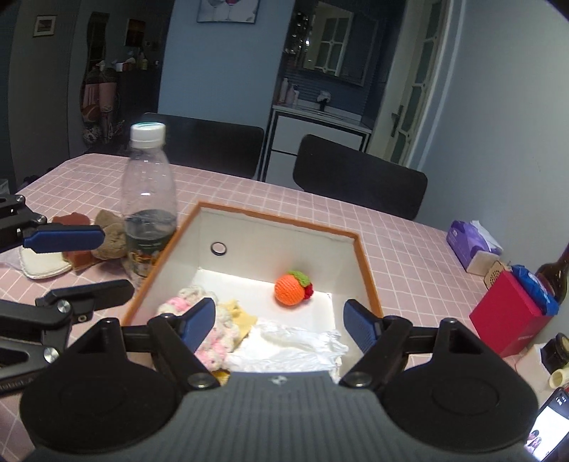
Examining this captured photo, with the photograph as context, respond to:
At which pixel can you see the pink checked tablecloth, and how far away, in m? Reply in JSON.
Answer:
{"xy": [248, 195], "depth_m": 0.605}

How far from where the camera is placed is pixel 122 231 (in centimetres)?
31.2

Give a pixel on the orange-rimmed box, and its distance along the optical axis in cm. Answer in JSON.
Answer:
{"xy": [366, 263], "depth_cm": 28.5}

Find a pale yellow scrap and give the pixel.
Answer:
[238,312]

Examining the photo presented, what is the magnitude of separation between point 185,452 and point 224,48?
6.658 ft

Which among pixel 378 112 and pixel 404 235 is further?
pixel 378 112

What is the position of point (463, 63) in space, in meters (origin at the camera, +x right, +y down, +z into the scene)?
(0.711, -0.690, 0.683)

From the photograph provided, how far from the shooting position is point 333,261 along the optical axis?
1.165 feet

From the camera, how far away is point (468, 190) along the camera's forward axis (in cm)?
69.5

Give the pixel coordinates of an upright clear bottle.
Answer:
(149, 199)

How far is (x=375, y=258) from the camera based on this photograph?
0.500 m

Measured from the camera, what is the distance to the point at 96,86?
198.3cm

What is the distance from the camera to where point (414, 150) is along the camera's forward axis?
1.079 meters

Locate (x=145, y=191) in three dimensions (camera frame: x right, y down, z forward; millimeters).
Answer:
(-122, -44, 217)

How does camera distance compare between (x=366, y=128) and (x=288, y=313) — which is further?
(x=366, y=128)

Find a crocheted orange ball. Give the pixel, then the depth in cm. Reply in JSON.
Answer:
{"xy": [290, 290], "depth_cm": 33.9}

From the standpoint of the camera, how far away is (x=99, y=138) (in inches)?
87.19

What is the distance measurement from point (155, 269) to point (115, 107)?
2986 millimetres

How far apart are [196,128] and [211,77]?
1269 mm

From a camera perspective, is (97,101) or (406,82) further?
(97,101)

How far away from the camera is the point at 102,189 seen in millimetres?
512

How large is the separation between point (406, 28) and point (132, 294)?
207.1 cm
